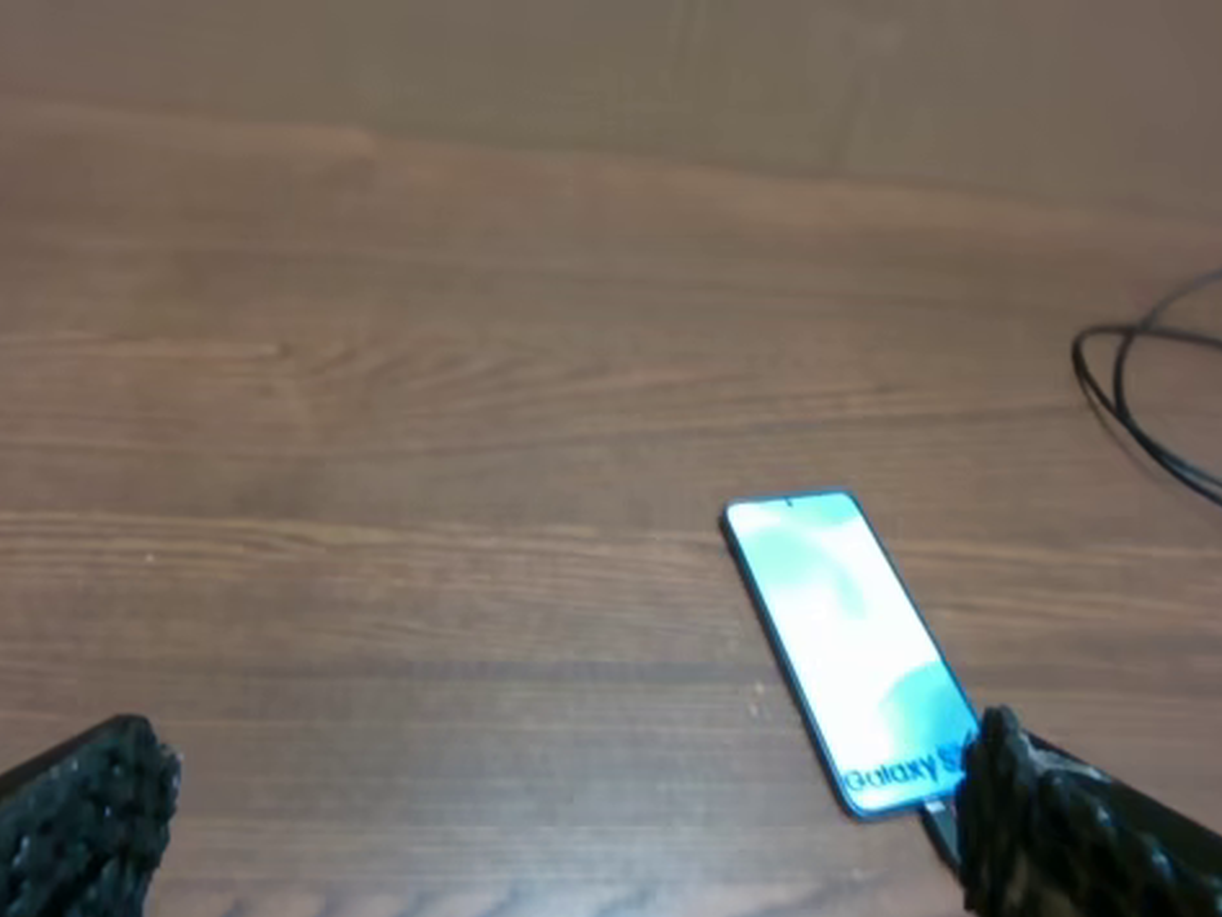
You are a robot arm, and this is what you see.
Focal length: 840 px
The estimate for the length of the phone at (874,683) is 15.6 centimetres.
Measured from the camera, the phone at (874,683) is 37.3 centimetres away.
